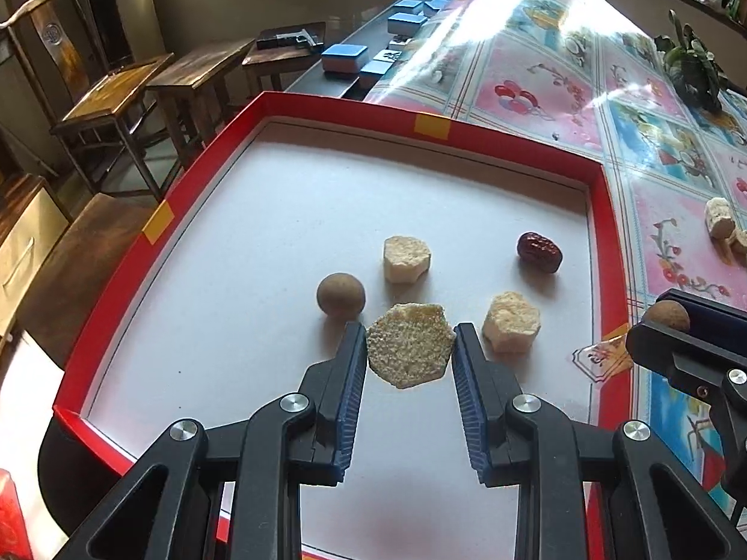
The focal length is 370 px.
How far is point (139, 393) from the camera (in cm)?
14.2
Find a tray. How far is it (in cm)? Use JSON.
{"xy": [608, 240], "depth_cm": 20.4}
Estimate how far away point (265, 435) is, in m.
0.067
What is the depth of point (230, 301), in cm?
18.1
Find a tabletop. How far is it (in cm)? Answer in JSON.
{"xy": [563, 95], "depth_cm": 34.1}
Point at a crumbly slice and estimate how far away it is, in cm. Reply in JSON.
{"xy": [409, 346], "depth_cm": 11.3}
